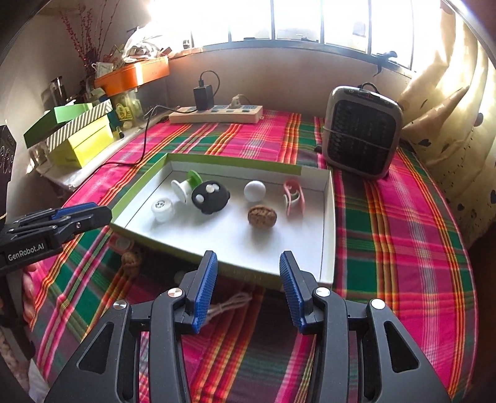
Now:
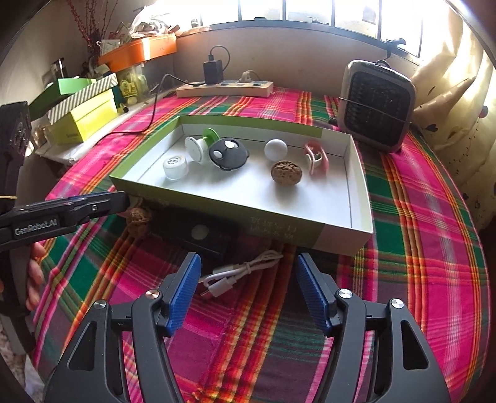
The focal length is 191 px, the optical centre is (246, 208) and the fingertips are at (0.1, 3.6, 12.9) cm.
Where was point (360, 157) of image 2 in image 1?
[342, 190]
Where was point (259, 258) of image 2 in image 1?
[230, 301]
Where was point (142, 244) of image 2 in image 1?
[135, 281]
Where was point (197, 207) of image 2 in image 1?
[179, 255]
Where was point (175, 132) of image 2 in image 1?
[164, 169]
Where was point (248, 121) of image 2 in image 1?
[230, 160]
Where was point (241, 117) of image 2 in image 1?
[224, 155]
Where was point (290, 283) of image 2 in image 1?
[257, 320]
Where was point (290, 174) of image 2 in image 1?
[263, 220]
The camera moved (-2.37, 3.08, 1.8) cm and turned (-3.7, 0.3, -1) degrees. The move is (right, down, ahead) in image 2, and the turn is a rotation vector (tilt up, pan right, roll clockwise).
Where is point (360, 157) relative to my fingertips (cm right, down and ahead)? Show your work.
In image 1: (342, 190)
Lens distortion: too large to triangulate
Estimated depth ≈ 22.3 cm
Right of the camera ≈ 15.8 cm
Down from the camera ≈ -7.0 cm
From the fingertips = (right, down, depth) - fingertips = (15.8, -7.0, 22.3) - (0.1, 3.6, 12.9) = (15.7, -10.6, 9.4) cm
Would closing now pinch that exact spot? no
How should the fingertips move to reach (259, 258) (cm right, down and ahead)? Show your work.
In image 1: (230, 301)
Lens distortion: small
Without the rotation = (230, 301) rotated by (3.7, -0.3, 1) degrees = (228, 286)
Shift in x = 228 - 259 = -31 px
Pixels from centre = 228 - 246 = -18 px
Depth = (focal length · move right - pixels from centre · move ahead) / shift = (191 · (-2.37) - (-18) · 1.8) / (-31) = (-452.67 - (-32.4)) / (-31) = -420.27 / (-31) = 13.6 cm
Right of the camera = (x - centre x) · depth / focal length = (259 - 246) · 13.6 / 191 = 0.9 cm
Down from the camera = (y - centre y) · depth / focal length = (258 - 208) · 13.6 / 191 = 3.6 cm
From the fingertips = (right, down, depth) - fingertips = (0.9, 3.6, 13.6) - (0.1, 3.6, 12.9) = (0.8, 0.0, 0.7) cm
Would closing now pinch that exact spot? maybe
